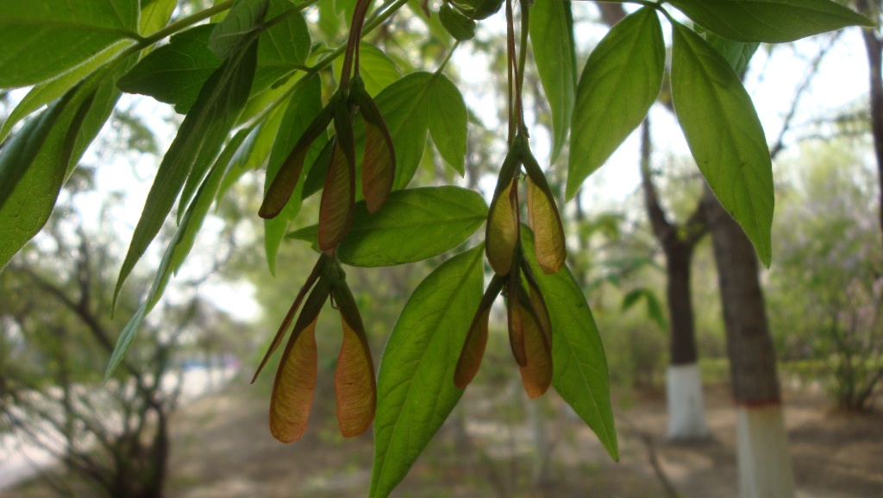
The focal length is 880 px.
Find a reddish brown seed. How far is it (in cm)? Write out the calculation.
Pixel: (355, 383)
Opposite edges: (353, 326), (356, 435)
Size in pixels = √((356 − 353)² + (435 − 326)²) = 109 px
Physical size ≈ 2.4 cm
Depth = focal length × physical size ÷ size in pixels = 880 × 2.4 ÷ 109 = 19.4 cm
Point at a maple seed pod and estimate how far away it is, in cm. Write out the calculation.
Pixel: (297, 371)
Opposite edges: (282, 440), (321, 278)
Size in pixels = √((321 − 282)² + (440 − 278)²) = 167 px
Physical size ≈ 3.7 cm
Depth = focal length × physical size ÷ size in pixels = 880 × 3.7 ÷ 167 = 19.5 cm
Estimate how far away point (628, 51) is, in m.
0.24
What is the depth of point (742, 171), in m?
0.22
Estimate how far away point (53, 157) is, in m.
0.19
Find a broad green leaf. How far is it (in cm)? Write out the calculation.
Pixel: (193, 148)
Opposite edges: (114, 299), (255, 40)
Size in pixels = √((255 − 114)² + (299 − 40)²) = 295 px
Physical size ≈ 6.2 cm
Depth = focal length × physical size ÷ size in pixels = 880 × 6.2 ÷ 295 = 18.5 cm
